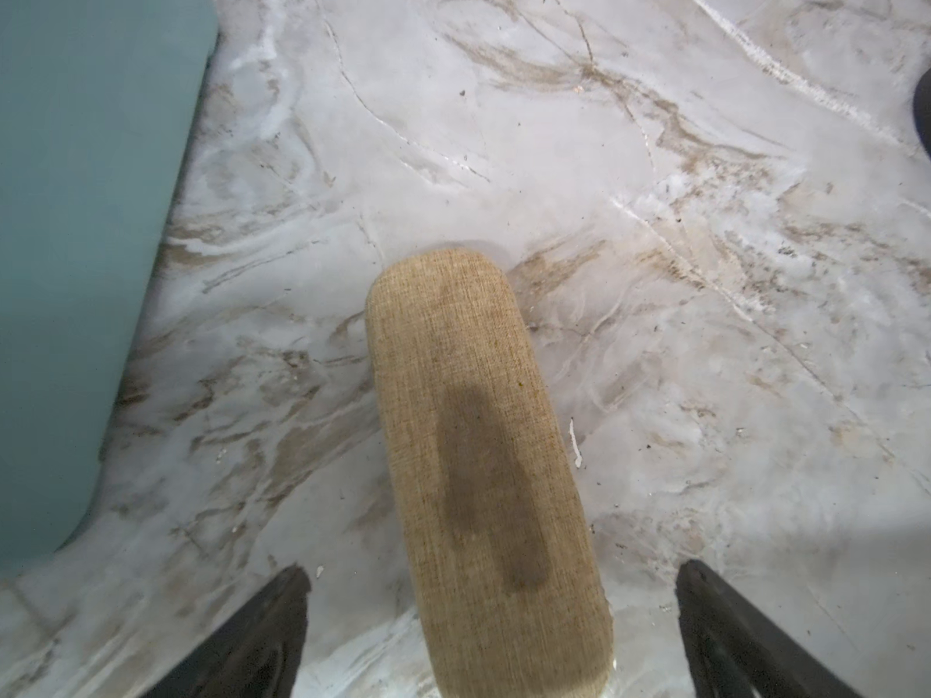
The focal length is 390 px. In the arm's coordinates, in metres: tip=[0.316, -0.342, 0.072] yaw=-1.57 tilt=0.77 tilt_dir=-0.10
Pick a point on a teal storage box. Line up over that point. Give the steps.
Teal storage box: at (29, 242)
Where the gripper would land: (481, 565)
Error right in the image ≈ -0.140 m
Error up in the image ≈ 0.088 m
Image right, in the arm's axes = (cos(yaw), sin(yaw)) = (cos(-1.57), sin(-1.57)) = (0.001, -1.000)
Image up, in the arm's axes = (-sin(yaw), cos(yaw)) = (1.000, 0.001)
Move = error right × image right + error up × image up = -0.140 × (0.001, -1.000) + 0.088 × (1.000, 0.001) = (0.088, 0.140) m
New position = tip + move = (0.316, -0.342) + (0.088, 0.140) = (0.404, -0.202) m
Distance to move = √(0.088² + 0.140²) = 0.165 m
Lined up to begin with (within 0.02 m)? 0.165 ≥ 0.02, so no
